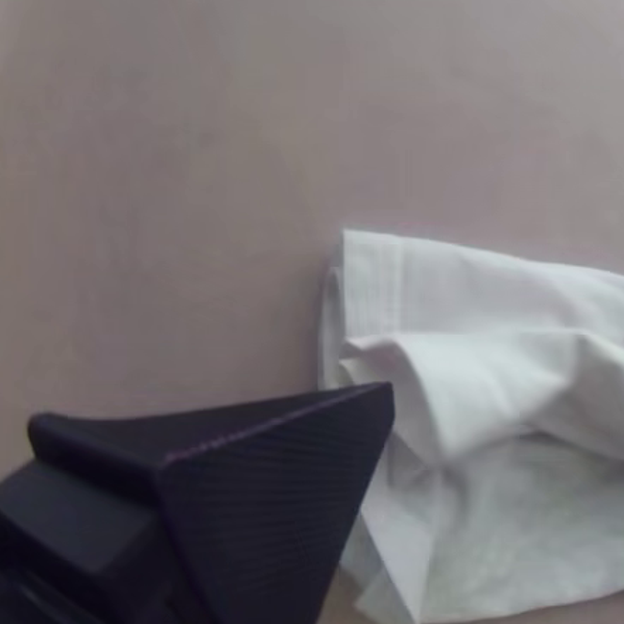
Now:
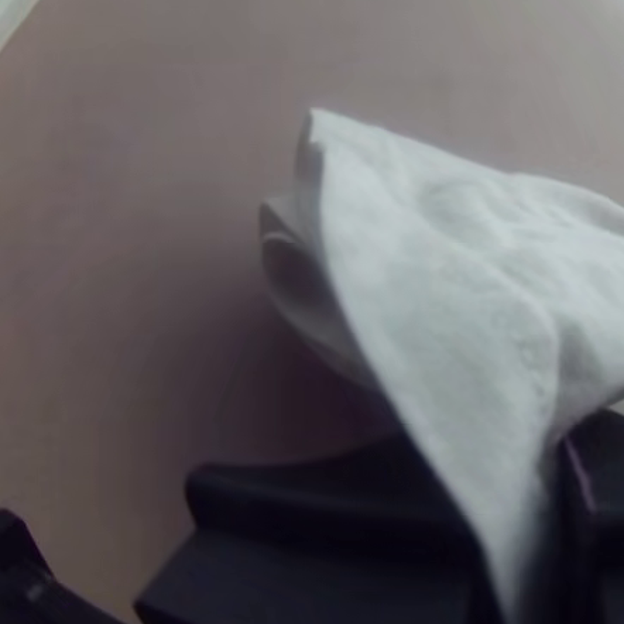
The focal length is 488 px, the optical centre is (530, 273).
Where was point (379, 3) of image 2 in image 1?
[144, 77]
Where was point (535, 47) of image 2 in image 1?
[335, 36]
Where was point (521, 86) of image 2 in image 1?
[307, 98]
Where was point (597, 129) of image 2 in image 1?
[431, 110]
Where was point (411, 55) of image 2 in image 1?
[173, 121]
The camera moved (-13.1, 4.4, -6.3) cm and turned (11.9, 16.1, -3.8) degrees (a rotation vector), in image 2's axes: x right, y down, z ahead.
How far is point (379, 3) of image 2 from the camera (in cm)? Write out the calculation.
Match in image 1: (144, 77)
Lens distortion: too large to triangulate
Depth ≈ 17.3 cm
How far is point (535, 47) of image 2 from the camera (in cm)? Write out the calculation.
Match in image 1: (335, 36)
Lens distortion: too large to triangulate
Depth ≈ 23.3 cm
